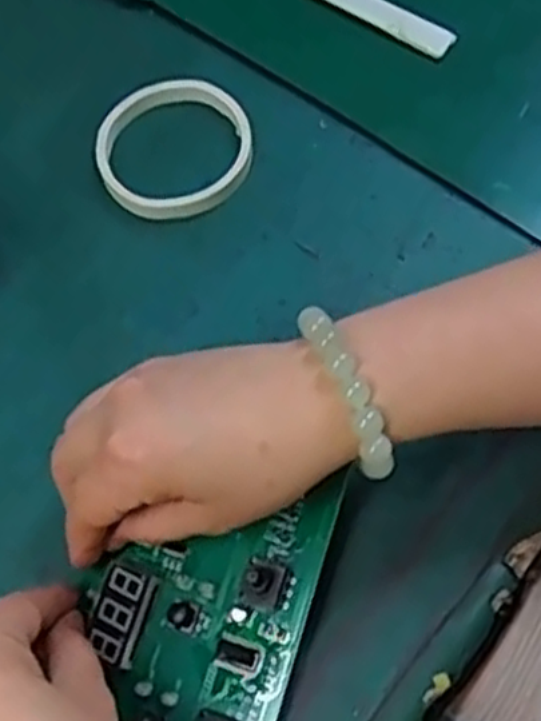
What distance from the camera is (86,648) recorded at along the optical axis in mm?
359

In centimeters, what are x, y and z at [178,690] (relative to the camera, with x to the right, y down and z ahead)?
(-3.7, 13.4, 39.1)

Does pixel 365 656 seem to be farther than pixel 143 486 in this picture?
Yes

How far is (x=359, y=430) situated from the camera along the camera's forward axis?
1.098ft

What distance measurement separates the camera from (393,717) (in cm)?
39.4

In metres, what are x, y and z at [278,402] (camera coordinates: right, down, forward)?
(0.003, 0.015, 0.346)

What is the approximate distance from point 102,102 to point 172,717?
0.341 meters

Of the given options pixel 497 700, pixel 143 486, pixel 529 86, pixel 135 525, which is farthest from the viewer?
pixel 529 86

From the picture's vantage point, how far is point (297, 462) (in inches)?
13.52

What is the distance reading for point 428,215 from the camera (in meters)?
0.499

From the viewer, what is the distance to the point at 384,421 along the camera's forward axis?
34.0 cm

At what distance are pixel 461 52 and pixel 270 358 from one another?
0.279 m

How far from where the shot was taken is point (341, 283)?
0.484 metres

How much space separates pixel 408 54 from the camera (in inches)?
21.55

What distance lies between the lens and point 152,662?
39.5 cm

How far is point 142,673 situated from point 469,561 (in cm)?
14.8

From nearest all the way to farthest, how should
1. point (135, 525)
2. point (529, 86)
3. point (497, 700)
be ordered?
point (135, 525) < point (497, 700) < point (529, 86)

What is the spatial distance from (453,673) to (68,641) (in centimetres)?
16.0

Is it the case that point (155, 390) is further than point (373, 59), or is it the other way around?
point (373, 59)

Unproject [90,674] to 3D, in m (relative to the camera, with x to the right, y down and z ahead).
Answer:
(-0.065, 0.112, 0.346)

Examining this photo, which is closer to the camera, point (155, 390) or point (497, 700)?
point (155, 390)

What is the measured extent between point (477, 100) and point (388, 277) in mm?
128

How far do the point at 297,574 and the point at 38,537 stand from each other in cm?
12.3
